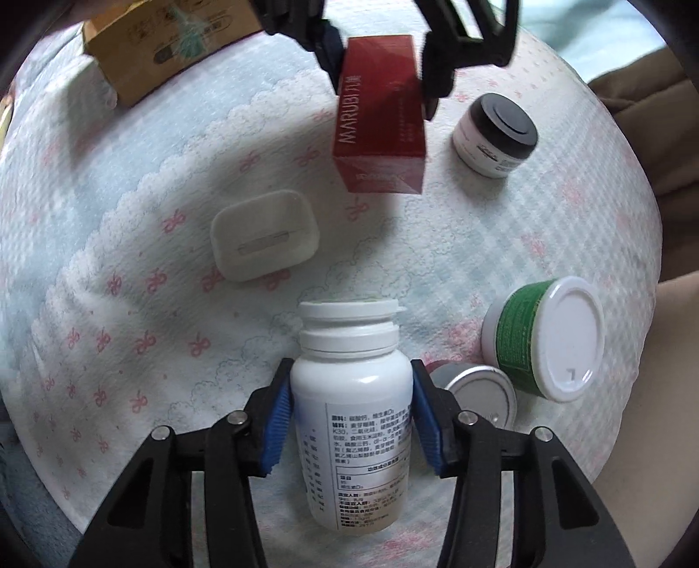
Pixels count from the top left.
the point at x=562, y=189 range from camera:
16 centimeters
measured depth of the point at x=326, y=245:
14 centimeters
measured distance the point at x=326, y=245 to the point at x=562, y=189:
21 centimeters
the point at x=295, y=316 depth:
13 centimeters
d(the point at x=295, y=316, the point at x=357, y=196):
7 centimeters
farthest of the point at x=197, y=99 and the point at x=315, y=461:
The point at x=197, y=99
